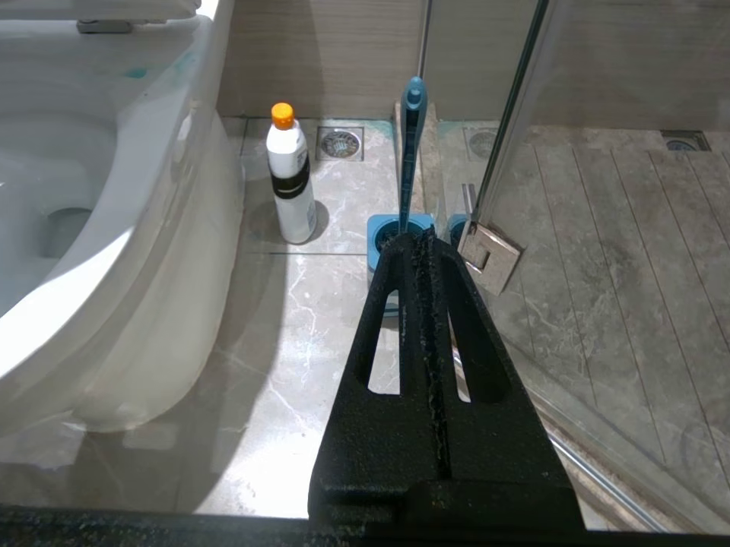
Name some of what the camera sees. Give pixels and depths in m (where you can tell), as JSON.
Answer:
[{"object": "white cleaner bottle", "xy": [290, 182], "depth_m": 0.729}, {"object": "bowl", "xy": [133, 251], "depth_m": 0.414}, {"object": "brush", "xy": [412, 153]}]

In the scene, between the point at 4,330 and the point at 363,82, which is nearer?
the point at 4,330

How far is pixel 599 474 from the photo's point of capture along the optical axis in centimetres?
61.5

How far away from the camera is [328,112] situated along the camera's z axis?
0.98 m

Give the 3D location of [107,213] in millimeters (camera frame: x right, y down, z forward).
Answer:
(-214, -51, 408)

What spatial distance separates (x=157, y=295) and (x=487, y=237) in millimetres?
379

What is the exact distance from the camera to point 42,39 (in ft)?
1.82

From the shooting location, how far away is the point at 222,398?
714mm

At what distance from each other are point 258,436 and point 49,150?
1.508 feet

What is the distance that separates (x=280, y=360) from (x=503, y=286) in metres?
0.37

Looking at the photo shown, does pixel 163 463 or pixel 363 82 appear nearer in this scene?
pixel 163 463

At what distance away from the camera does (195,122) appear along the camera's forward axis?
1.649ft

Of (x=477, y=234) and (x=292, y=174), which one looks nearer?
(x=477, y=234)

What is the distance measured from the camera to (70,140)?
23.98 inches

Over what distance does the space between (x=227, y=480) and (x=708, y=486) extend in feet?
2.04

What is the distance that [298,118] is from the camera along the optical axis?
989 millimetres

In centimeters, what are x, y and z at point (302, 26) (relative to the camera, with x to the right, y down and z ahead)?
(-10.7, -42.2, 83.5)

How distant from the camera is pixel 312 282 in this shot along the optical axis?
2.656 ft
